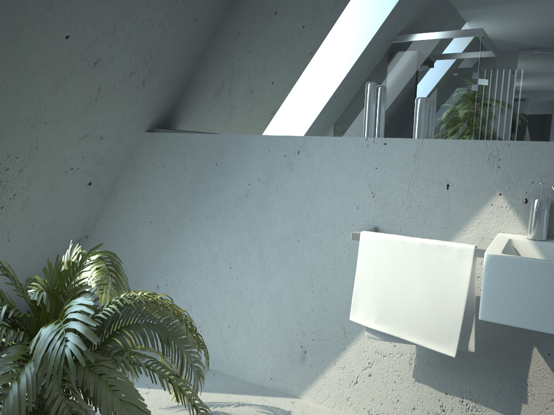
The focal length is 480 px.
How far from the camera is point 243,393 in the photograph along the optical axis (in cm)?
230

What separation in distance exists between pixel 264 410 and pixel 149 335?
82cm

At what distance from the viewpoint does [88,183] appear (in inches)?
101

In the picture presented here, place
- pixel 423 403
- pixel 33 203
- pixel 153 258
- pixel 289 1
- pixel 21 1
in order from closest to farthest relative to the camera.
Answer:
pixel 21 1
pixel 423 403
pixel 289 1
pixel 33 203
pixel 153 258

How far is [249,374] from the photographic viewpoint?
2.40 m

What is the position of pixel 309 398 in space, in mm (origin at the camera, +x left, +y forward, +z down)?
(-153, 2238, 892)

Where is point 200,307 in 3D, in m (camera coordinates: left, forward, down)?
(0.40, 2.52, 0.52)

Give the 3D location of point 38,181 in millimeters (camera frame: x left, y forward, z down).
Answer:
(1136, 2287, -123)

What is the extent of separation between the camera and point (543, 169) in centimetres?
166

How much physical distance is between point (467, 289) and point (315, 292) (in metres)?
0.72

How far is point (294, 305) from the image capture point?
7.30ft

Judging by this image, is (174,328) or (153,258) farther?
(153,258)

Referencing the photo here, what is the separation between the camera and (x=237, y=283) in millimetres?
2378

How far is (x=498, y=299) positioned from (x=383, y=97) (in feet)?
3.25

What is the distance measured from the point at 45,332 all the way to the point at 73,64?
1183mm

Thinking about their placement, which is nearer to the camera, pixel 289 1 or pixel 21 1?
pixel 21 1

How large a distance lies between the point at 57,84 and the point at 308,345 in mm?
1567

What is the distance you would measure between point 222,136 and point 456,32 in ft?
3.69

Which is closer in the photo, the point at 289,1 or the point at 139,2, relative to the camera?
the point at 139,2

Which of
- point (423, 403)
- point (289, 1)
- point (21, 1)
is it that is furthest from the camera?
point (289, 1)

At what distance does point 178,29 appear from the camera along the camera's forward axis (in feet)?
7.35

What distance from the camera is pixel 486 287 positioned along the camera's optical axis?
1.42 metres

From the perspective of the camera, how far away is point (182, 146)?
246cm
